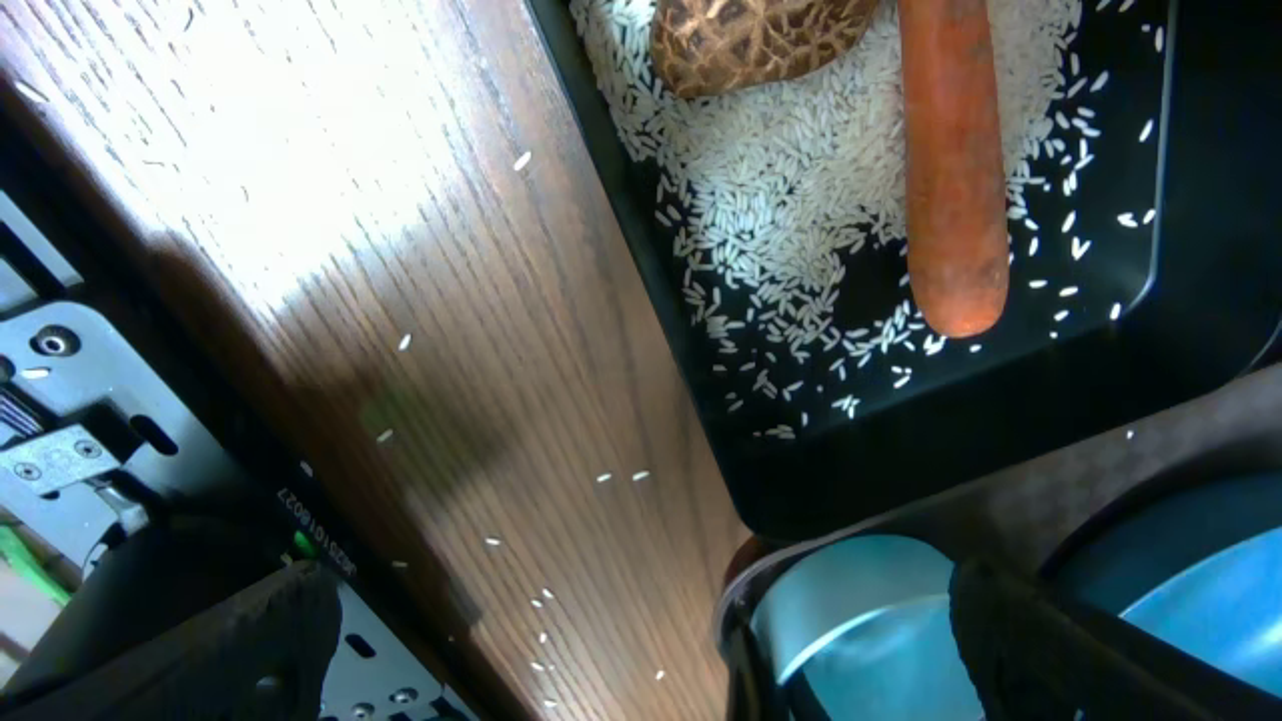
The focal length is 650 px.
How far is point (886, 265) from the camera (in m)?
0.220
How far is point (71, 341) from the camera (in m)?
0.171
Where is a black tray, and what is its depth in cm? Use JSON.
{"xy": [998, 403], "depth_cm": 24.3}
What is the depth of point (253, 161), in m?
0.181
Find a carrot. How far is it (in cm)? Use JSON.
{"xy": [958, 271], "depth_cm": 19.3}
